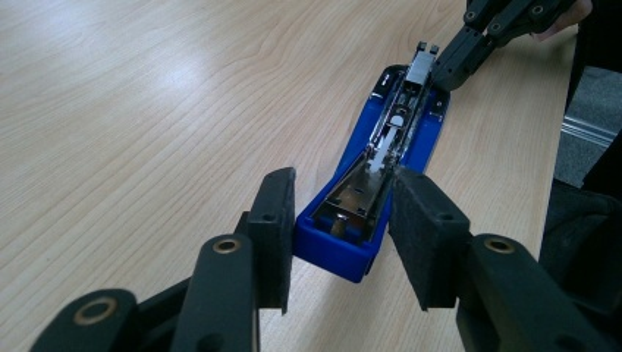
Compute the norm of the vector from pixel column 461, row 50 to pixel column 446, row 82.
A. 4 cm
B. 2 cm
B.
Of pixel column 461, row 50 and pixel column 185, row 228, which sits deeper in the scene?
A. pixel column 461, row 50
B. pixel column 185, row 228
A.
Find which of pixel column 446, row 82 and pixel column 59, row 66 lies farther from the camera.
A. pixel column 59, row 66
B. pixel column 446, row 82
A.
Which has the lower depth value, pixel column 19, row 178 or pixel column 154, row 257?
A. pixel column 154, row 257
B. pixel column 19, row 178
A.
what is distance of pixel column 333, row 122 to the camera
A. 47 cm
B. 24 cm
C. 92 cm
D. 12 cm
B.
